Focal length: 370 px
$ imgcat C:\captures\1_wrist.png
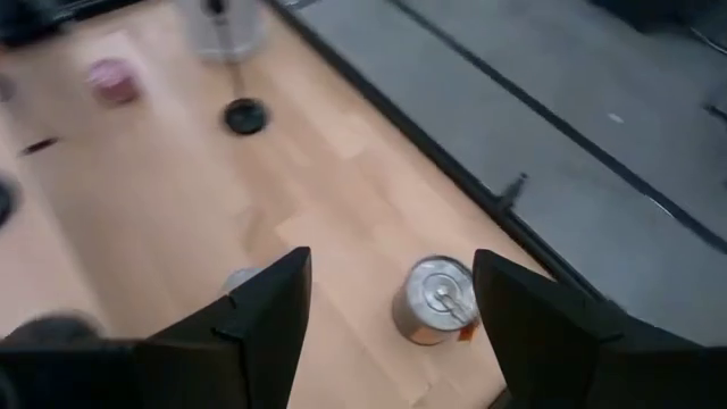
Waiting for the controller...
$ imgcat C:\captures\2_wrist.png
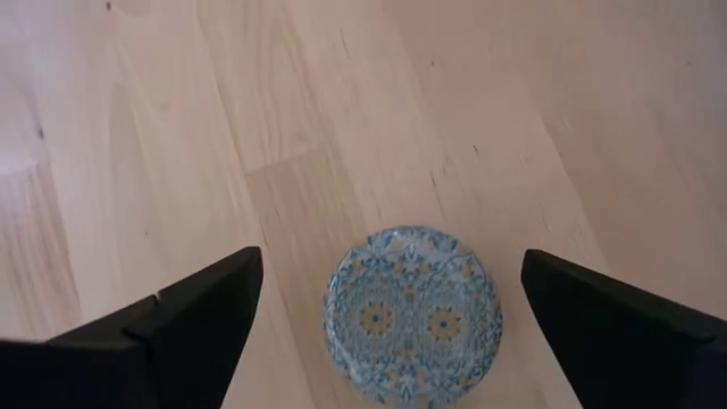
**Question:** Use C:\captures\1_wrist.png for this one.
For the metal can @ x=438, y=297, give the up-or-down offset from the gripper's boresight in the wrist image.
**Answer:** The up/down move of the end effector in its own frame that lines it up with the metal can @ x=438, y=297 is 157 millimeters down.

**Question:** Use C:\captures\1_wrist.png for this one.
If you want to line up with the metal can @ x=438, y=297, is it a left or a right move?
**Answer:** The lateral correction needed for the metal can @ x=438, y=297 is to the right.

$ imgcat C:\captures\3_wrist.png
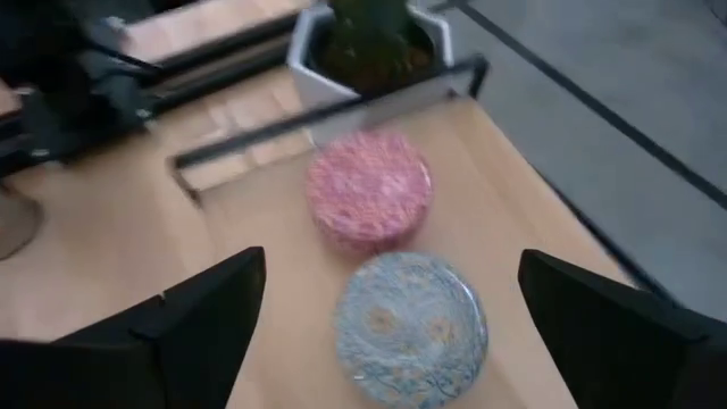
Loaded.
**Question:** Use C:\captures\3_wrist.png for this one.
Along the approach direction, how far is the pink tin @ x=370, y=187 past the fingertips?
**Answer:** The forward distance from the fingertips along the gripper's pointing direction to the pink tin @ x=370, y=187 is 69 millimeters.

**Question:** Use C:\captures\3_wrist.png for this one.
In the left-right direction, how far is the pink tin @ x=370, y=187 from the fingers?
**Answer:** The lateral move that lines the hand up with the pink tin @ x=370, y=187 is 7 millimeters left.

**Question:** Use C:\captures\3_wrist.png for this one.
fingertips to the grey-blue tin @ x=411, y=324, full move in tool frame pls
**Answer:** Your fingertips get to the grey-blue tin @ x=411, y=324 if you move the hand 8 millimeters right, 37 millimeters down and 20 millimeters forward.

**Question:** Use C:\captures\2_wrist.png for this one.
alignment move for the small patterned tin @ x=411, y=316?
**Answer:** The sideways and vertical offset from the gripper's axis to the small patterned tin @ x=411, y=316 is 5 millimeters right and 17 millimeters down.

